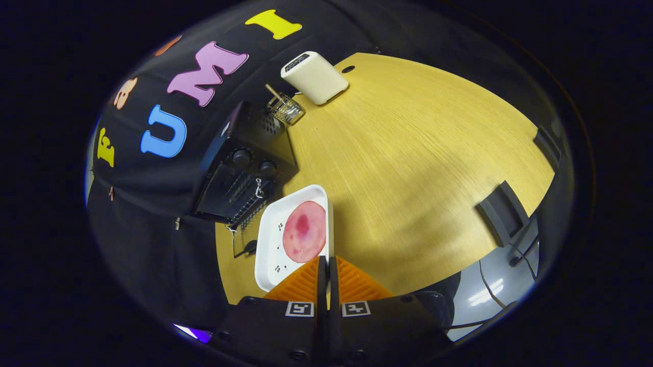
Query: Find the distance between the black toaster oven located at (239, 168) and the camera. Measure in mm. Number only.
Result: 311
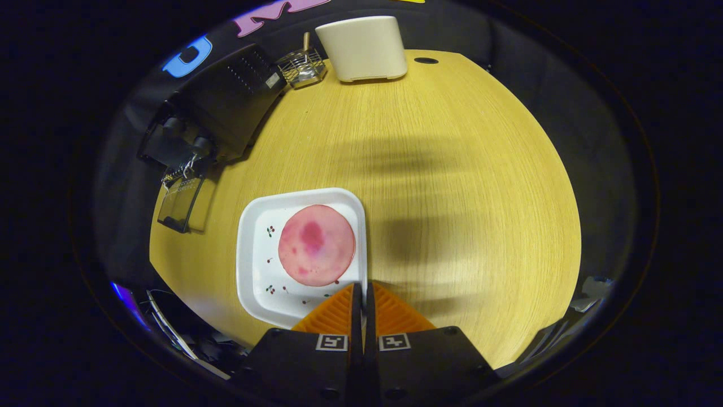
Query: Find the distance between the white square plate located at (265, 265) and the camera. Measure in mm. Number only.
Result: 185
